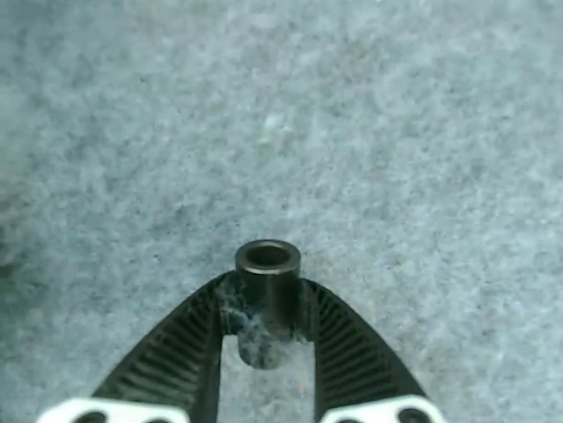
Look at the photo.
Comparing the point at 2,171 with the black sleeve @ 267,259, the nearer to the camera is the black sleeve @ 267,259.
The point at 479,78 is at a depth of 11.7 centimetres.
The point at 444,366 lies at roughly 13.7 centimetres from the camera.
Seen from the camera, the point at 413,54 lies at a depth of 11.8 centimetres.
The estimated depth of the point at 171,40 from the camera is 12.3 centimetres.
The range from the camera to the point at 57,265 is 14.1 centimetres.
